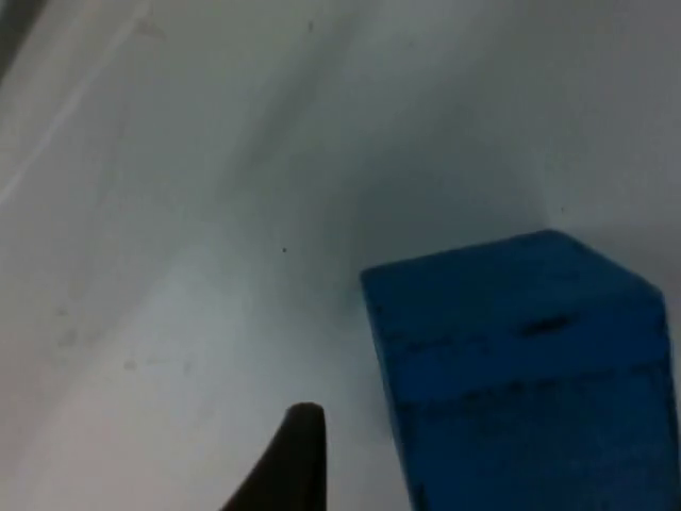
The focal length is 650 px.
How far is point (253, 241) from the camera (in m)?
0.165
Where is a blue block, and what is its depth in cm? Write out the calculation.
Location: (520, 373)
Edges: (387, 392), (670, 364)
Size in the image = √((670 − 387)² + (392 − 364)²) = 284 px
Real size ≈ 5.2 cm
Depth = focal length × real size / size in the image = 650 × 5.2 / 284 = 11.9 cm
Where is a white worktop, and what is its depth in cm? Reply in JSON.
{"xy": [213, 214], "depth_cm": 16.3}
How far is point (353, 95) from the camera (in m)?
0.159
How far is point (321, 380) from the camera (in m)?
0.173
